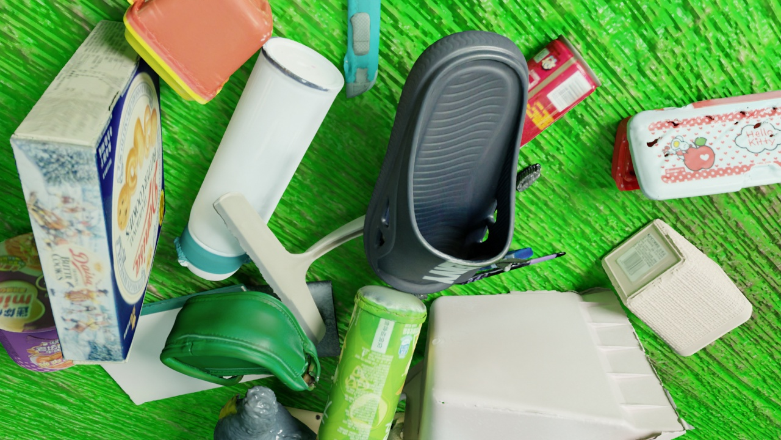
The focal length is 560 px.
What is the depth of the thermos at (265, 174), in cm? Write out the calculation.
Opposite edges: (311, 48), (197, 275)
True size across the view ≈ 21.7 cm
Size in pixels = √((311 − 197)² + (275 − 48)²) = 254 px
Distance from the camera = focal length × true size ÷ size in pixels = 560 × 21.7 ÷ 254 = 47.8 cm
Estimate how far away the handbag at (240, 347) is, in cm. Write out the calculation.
Opposite edges: (160, 355), (320, 366)
True size across the view ≈ 15.6 cm
Size in pixels = √((320 − 160)² + (366 − 355)²) = 160 px
Distance from the camera = focal length × true size ÷ size in pixels = 560 × 15.6 ÷ 160 = 54.6 cm
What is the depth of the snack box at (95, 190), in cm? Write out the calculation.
Opposite edges: (99, 21), (117, 361)
True size across the view ≈ 24.7 cm
Size in pixels = √((117 − 99)² + (361 − 21)²) = 340 px
Distance from the camera = focal length × true size ÷ size in pixels = 560 × 24.7 ÷ 340 = 40.7 cm
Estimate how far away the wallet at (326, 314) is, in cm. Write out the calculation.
Opposite edges: (246, 289), (332, 289)
True size across the view ≈ 9.6 cm
Size in pixels = 332 − 246 = 86 px
Distance from the camera = focal length × true size ÷ size in pixels = 560 × 9.6 ÷ 86 = 62.5 cm
